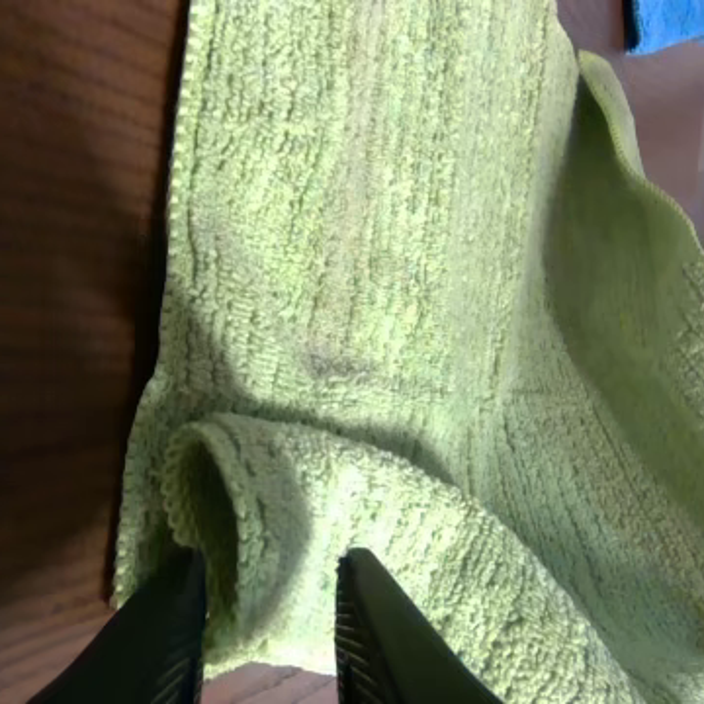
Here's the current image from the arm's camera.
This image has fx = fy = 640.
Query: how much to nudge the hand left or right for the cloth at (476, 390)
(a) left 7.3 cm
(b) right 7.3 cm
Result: (b)
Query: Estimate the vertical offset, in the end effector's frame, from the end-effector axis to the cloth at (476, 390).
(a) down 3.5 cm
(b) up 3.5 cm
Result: (a)
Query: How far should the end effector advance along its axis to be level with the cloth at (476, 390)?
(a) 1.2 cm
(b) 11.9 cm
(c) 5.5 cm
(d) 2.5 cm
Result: (b)
